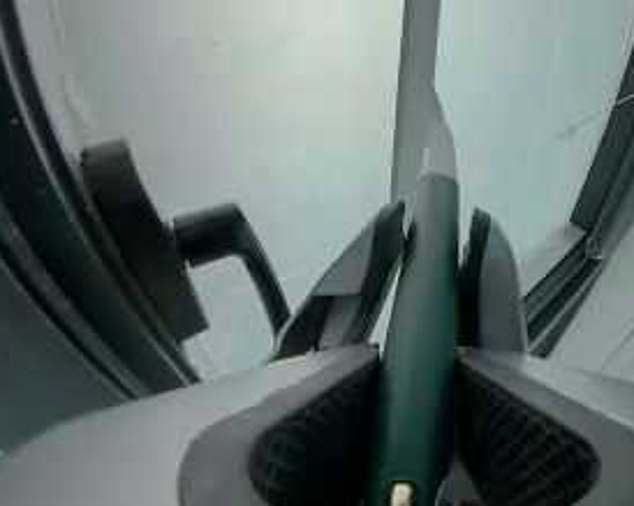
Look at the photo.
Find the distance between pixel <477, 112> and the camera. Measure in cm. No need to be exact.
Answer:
34
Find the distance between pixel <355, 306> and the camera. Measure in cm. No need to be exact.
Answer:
12
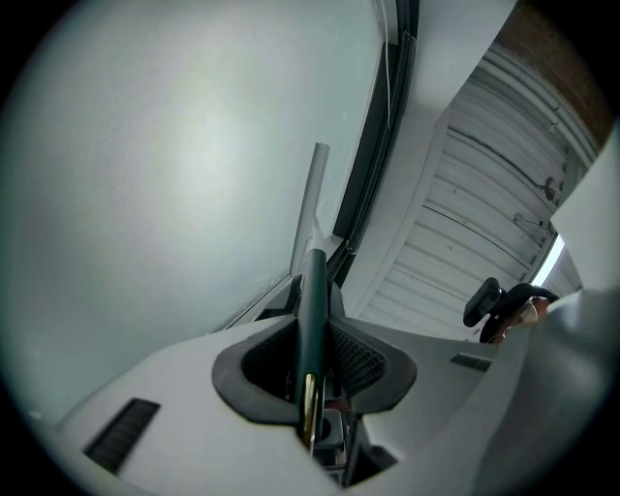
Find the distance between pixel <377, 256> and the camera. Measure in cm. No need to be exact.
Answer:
129
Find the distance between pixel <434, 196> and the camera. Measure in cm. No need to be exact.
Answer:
108
